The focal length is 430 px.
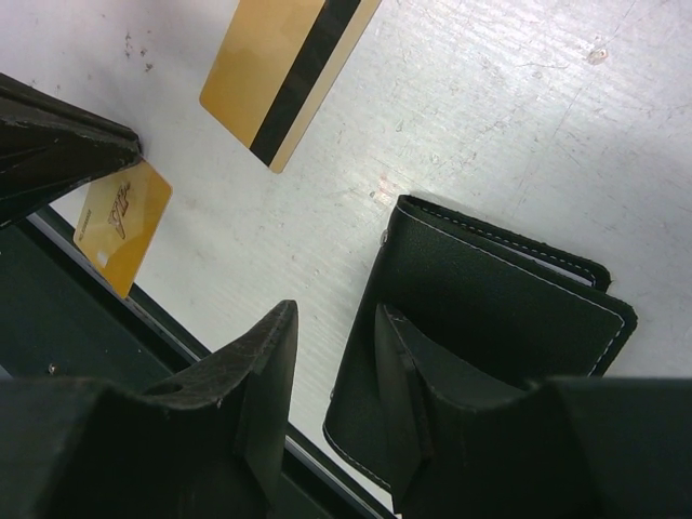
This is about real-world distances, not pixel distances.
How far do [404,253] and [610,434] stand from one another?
0.114m

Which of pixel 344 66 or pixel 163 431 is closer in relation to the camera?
pixel 163 431

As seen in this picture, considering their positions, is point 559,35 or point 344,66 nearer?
point 559,35

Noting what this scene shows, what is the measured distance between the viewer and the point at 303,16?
0.519 feet

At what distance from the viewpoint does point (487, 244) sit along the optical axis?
12.9 cm

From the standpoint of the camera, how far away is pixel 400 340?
0.342ft

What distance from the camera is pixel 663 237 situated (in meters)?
0.122

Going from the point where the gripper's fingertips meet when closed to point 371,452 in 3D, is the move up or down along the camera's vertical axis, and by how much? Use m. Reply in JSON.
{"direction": "down", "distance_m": 0.056}

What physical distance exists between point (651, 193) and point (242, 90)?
152 mm

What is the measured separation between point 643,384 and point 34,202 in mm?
227

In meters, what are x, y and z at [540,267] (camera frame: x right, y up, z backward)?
(0.057, -0.003, -0.123)

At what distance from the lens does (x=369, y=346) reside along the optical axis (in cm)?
16.0

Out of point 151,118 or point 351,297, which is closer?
point 351,297

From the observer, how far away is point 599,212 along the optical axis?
12.8 centimetres

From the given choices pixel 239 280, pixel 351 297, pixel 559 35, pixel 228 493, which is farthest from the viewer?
pixel 239 280

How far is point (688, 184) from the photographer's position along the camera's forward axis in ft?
0.383

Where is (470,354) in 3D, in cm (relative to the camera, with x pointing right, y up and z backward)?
(4.1, -3.1, -13.6)

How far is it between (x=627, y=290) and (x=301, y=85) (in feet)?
0.440

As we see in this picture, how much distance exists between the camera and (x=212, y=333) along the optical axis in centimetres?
22.2

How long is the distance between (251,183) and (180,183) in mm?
45

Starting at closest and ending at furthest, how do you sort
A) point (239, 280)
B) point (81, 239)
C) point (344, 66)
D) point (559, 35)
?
point (559, 35) → point (344, 66) → point (239, 280) → point (81, 239)

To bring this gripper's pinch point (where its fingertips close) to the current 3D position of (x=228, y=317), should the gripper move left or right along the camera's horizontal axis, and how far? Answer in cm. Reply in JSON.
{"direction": "left", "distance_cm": 5.5}

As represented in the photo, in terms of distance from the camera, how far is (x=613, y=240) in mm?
128

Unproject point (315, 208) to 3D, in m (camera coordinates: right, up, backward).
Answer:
(-0.012, 0.020, -0.175)

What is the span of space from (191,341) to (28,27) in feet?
0.646

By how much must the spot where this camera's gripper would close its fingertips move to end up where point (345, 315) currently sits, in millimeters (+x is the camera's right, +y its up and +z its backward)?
(4, -5, -31)

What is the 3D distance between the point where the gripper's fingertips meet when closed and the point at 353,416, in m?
0.048
